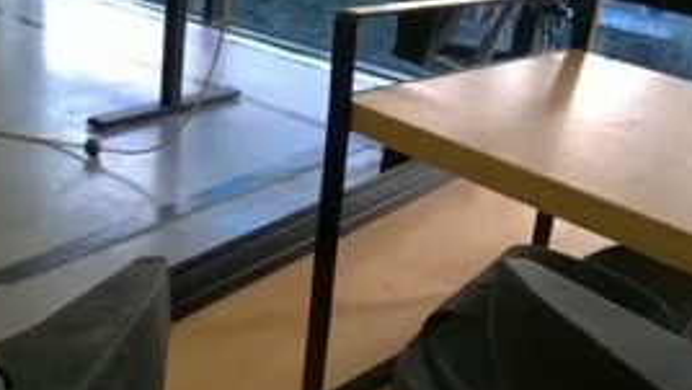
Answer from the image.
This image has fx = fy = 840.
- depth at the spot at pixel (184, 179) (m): 2.70
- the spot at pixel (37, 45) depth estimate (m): 3.73
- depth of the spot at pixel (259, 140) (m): 3.11
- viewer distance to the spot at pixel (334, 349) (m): 0.43
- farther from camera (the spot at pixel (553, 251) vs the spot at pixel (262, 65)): spot at pixel (262, 65)
